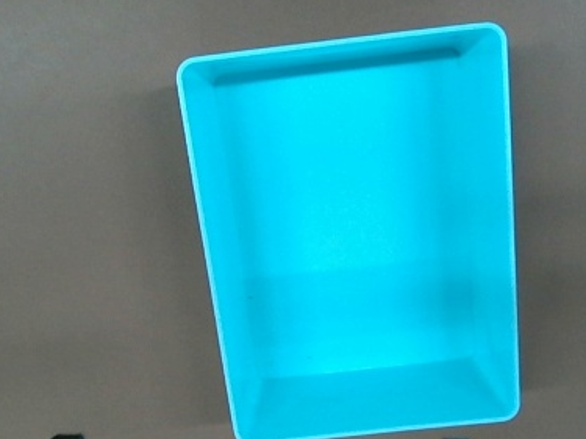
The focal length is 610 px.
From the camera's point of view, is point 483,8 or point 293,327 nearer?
point 483,8

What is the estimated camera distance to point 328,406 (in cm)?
53.3

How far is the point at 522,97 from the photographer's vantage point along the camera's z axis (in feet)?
1.74

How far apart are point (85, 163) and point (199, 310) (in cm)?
17.2

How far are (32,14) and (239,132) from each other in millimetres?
206

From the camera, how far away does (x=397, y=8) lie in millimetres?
519

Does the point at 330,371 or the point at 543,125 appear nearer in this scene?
the point at 543,125

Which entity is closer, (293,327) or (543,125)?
(543,125)

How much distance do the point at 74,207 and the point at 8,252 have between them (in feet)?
0.26

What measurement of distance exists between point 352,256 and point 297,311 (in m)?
0.07

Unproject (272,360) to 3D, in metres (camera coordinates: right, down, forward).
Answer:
(-0.020, 0.137, 0.586)

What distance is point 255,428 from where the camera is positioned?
515mm

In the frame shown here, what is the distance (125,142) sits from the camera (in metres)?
0.55

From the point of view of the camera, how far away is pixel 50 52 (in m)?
0.54

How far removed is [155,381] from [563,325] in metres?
0.40

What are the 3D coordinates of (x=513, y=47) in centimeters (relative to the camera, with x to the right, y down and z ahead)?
(19.1, -14.9, 52.2)

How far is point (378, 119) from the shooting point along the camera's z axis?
53.6cm

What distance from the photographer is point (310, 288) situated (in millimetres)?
570

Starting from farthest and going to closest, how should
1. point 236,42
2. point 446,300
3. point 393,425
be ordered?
1. point 446,300
2. point 236,42
3. point 393,425

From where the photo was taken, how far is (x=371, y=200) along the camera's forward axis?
55.1 cm

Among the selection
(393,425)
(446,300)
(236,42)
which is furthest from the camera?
(446,300)

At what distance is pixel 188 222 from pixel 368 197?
167mm

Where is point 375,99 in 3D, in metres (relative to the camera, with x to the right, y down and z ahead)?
(0.073, -0.106, 0.533)
